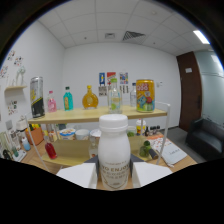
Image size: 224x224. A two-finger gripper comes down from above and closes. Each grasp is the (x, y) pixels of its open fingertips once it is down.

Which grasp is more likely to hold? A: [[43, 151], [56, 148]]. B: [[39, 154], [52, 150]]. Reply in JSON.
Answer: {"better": "A", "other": "finger_hits_object"}

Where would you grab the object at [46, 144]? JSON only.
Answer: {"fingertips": [[41, 151], [59, 148]]}

